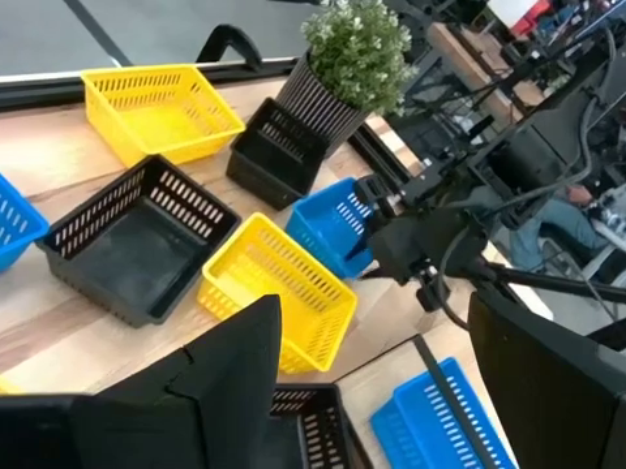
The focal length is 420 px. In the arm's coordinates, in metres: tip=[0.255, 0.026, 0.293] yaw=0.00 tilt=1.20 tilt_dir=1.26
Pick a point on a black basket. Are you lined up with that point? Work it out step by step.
Black basket: at (129, 246)
Spot straight below the gripper: below the picture
Gap right in the picture ≈ -0.036 m
Gap up in the picture ≈ 0.213 m
Picture right, in the arm's axes = (cos(yaw), sin(yaw)) = (cos(0.00), sin(0.00)) = (1.000, 0.000)
Picture up, in the arm's axes = (-sin(yaw), cos(yaw)) = (0.000, 1.000)
Move = gap right · picture right + gap up · picture up = -0.036 · (1.000, 0.000) + 0.213 · (0.000, 1.000) = (-0.036, 0.213) m
Goal = tip + move = (0.255, 0.026) + (-0.036, 0.213) = (0.219, 0.239) m
Length of the move = √((-0.036)² + 0.213²) = 0.216 m
Lined up (within 0.02 m)? 0.216 ≥ 0.02, so no
